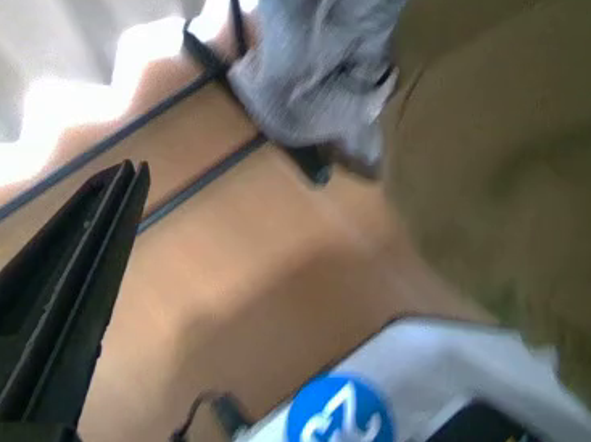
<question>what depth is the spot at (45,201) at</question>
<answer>The camera is 33.6 in from the spot at (45,201).</answer>
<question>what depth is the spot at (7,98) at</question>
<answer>The camera is 32.3 in from the spot at (7,98).</answer>
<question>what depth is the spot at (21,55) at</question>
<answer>The camera is 30.8 in from the spot at (21,55).</answer>
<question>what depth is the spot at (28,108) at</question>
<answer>The camera is 34.3 in from the spot at (28,108).</answer>
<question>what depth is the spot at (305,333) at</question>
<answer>The camera is 31.0 in from the spot at (305,333).</answer>
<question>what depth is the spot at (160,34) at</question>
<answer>The camera is 36.9 in from the spot at (160,34).</answer>
